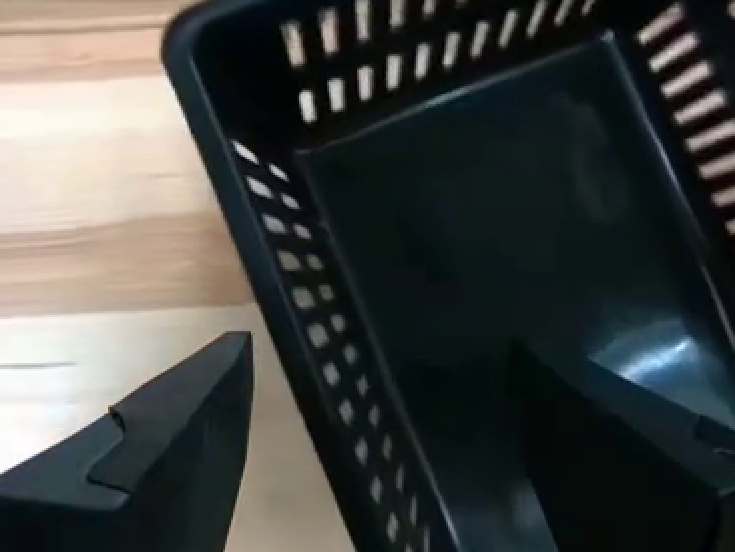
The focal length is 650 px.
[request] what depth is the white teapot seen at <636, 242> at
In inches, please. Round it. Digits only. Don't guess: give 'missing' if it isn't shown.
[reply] missing
[request] At what distance from the camera does point <58, 204> appear, in inches? Round it. Digits only.
[reply] 6
[request] What depth would a depth sensor at the camera report for point <186, 327>, in inches? Round it. Digits only.
[reply] 6
[request] Point to a black basket, then give the depth in inches. Don't guess: give 'missing' if it isn't shown.
[reply] <530, 188>, 6 inches
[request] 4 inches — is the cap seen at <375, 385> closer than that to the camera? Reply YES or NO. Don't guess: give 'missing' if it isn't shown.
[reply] missing
